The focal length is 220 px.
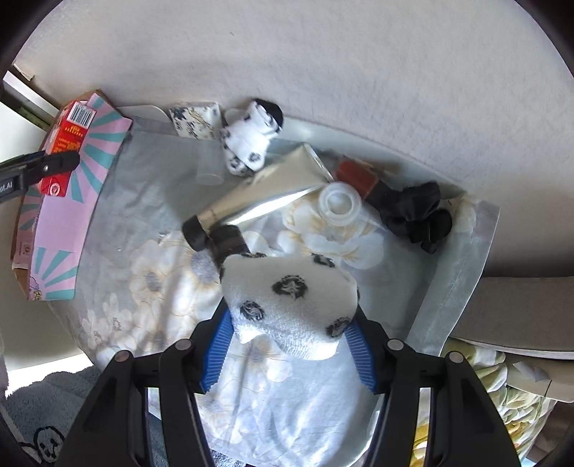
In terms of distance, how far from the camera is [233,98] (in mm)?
183

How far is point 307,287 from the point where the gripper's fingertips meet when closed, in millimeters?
32

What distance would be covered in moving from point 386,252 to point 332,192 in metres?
0.085

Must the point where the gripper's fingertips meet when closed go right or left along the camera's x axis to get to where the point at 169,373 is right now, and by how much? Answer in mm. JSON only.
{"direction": "left", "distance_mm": 40}

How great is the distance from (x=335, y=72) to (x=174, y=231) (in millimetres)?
229

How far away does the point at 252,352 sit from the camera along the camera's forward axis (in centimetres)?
20.9

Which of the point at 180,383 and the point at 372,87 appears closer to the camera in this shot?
the point at 180,383

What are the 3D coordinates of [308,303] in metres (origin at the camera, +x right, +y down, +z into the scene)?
(0.010, 0.028, 0.099)

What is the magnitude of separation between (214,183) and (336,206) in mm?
136

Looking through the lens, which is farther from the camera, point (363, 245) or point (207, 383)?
point (363, 245)

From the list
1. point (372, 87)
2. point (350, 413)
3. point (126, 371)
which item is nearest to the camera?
point (126, 371)

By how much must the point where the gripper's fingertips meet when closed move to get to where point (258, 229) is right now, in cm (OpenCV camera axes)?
(-2.9, -4.9, 9.7)

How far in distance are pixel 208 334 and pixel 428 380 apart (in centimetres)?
9.1

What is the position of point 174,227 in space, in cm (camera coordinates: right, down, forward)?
(-13.1, -1.7, 23.5)

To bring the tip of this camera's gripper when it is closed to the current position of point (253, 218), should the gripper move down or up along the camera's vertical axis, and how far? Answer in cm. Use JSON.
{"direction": "up", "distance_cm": 6.2}

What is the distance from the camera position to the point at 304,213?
0.223 meters

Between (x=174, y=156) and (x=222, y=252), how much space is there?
0.521 feet

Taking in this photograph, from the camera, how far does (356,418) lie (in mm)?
187

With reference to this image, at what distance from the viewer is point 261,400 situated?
0.658 ft

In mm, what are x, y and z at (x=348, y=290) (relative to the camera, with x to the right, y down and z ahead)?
(31, 23, 103)

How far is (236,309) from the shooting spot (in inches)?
4.07

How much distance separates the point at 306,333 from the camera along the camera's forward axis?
9.7 cm

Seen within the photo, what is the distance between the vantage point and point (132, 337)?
0.223 meters

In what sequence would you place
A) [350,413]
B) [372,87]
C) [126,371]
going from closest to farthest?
[126,371] < [372,87] < [350,413]

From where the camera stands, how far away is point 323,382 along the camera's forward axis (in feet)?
0.652

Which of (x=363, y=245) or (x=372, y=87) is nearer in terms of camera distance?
(x=372, y=87)

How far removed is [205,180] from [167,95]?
0.401 ft
